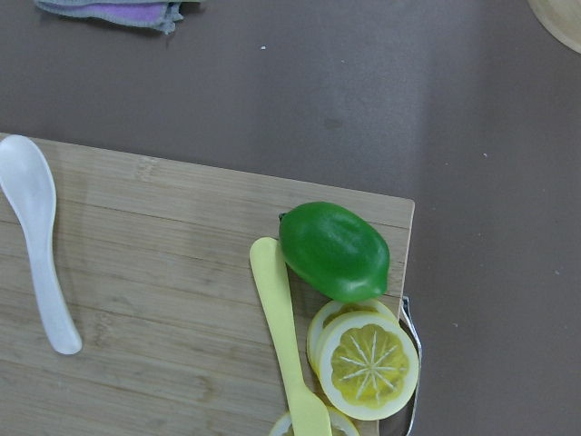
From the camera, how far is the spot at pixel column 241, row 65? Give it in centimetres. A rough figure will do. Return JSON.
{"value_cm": 32}

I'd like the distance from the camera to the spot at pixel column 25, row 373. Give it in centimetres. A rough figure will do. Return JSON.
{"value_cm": 27}

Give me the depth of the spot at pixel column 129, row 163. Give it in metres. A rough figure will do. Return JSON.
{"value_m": 0.29}

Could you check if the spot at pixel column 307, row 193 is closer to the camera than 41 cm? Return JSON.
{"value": true}

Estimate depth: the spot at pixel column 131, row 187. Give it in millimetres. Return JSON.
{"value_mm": 291}

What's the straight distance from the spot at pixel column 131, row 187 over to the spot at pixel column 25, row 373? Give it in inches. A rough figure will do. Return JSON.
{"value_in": 5}

